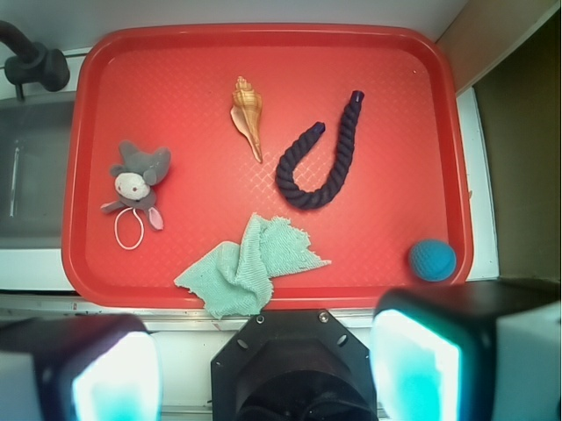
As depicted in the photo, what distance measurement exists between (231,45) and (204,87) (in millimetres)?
58

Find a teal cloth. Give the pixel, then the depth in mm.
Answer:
(246, 267), 268 mm

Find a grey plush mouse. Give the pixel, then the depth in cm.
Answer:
[137, 174], 27.4 cm

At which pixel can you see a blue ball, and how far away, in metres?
[431,260], 0.269 metres

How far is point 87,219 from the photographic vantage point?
291 mm

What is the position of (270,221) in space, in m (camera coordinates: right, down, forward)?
(0.003, 0.007, 0.290)

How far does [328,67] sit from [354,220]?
0.17 meters

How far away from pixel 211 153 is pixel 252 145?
44 millimetres

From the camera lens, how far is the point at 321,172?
298 mm

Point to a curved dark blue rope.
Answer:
(343, 159)

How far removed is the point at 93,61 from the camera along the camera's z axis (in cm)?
30.1

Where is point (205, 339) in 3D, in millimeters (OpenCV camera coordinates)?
(-61, 123, 281)

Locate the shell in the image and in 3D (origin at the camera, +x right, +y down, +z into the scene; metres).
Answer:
[246,117], at (-0.021, -0.100, 0.294)

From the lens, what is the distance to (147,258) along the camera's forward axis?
289mm

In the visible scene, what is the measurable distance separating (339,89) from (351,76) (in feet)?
0.07

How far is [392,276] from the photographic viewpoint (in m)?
0.29

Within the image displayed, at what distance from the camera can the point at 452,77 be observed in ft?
1.02

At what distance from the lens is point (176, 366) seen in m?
0.28

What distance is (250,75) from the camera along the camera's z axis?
0.31 m
